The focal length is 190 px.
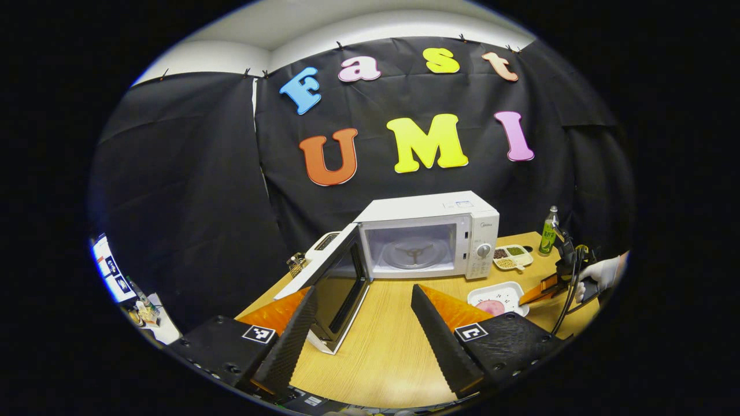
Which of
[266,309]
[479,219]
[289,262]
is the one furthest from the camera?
[289,262]

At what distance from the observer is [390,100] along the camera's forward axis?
0.718 m

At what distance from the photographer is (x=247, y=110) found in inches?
29.10

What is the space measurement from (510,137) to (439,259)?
0.726 m

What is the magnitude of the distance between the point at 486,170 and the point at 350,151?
0.641 m

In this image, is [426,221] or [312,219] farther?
[312,219]

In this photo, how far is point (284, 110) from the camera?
2.600 feet

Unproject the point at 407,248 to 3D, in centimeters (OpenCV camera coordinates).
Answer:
(14.0, 15.1, 64.3)

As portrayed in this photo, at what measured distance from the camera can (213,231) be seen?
0.631 meters

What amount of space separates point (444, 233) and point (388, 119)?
0.611m

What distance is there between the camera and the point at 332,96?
0.747 meters

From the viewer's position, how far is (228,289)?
64.5cm

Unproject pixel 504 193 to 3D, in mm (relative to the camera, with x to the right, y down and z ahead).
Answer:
(652, -98, 705)

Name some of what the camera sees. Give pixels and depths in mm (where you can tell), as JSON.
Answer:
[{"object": "white toaster", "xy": [324, 241]}, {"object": "white microwave", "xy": [428, 237], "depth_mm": 651}, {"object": "plate", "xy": [498, 297], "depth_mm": 348}, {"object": "wire basket", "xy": [296, 263]}]

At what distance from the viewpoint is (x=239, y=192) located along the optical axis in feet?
2.467

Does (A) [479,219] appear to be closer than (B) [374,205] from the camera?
Yes

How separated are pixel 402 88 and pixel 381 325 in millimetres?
1040

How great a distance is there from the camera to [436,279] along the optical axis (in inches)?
20.16
